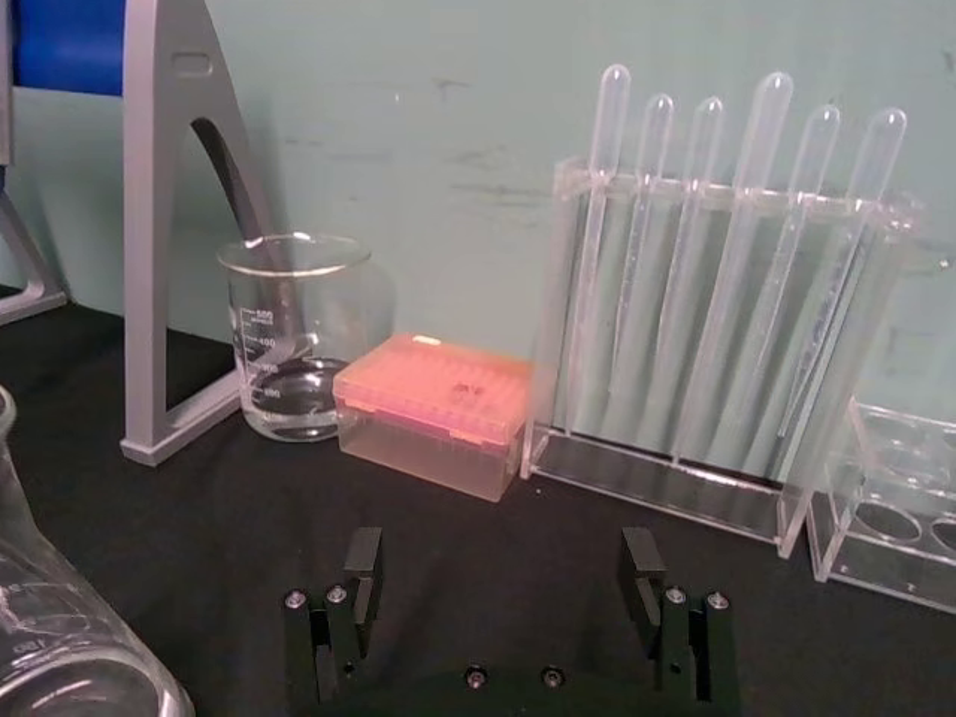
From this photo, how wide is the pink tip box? approx. 4.7 in
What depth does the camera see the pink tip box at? approx. 13.5 in
